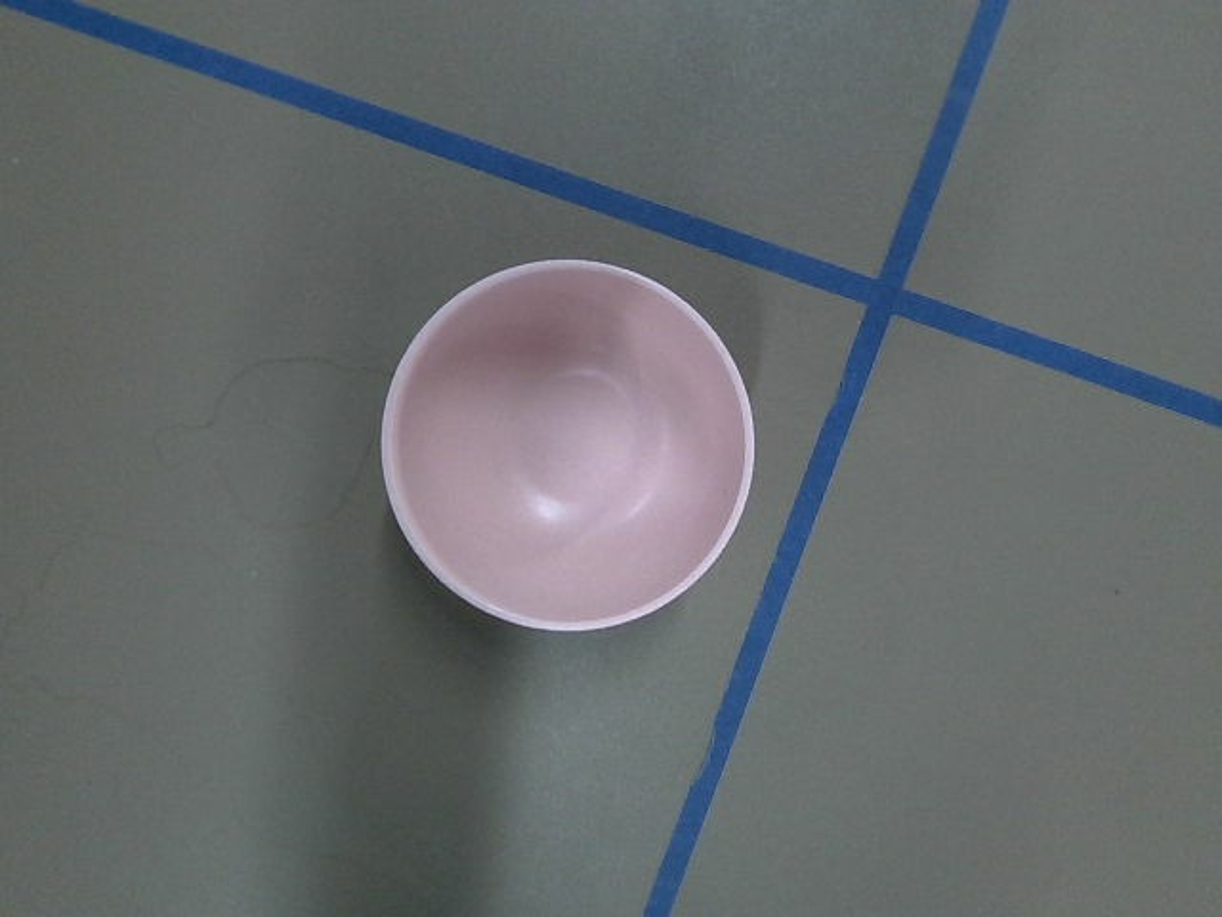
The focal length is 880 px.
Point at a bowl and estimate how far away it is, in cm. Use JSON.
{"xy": [569, 438], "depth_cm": 33.6}
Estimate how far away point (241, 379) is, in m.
0.34
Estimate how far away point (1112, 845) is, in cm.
35.8
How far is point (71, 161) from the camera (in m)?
0.33
